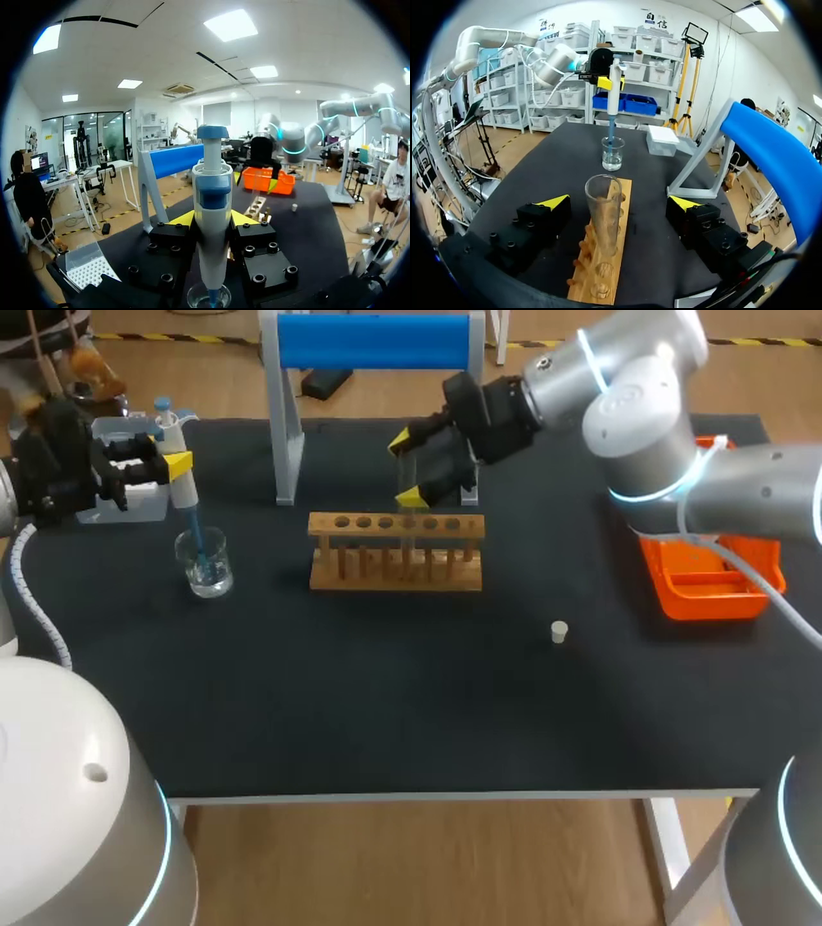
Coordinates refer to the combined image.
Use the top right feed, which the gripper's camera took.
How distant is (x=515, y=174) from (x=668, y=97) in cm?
226.6

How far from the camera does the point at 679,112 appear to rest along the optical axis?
6.926ft

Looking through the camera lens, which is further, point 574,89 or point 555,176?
point 574,89

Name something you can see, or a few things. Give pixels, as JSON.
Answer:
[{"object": "tube", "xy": [602, 218]}]

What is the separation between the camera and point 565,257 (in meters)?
0.171

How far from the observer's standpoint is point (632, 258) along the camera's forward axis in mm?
186

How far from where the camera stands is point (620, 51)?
4.557ft

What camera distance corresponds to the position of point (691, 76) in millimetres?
1759

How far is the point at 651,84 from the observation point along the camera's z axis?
1.533 m

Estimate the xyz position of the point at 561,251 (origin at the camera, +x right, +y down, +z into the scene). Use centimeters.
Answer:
(-10.8, 18.8, 17.9)

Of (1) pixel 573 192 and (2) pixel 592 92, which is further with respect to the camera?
(2) pixel 592 92

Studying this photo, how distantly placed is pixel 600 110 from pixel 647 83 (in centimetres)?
70.3

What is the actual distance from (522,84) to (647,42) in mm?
2325

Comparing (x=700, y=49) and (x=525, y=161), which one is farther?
(x=700, y=49)

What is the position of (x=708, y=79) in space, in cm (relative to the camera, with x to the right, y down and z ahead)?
(153.2, -122.1, 173.5)

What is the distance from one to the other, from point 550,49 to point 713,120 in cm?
302.7

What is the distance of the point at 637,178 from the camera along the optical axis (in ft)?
1.231

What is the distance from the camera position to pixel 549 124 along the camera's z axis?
6.619ft
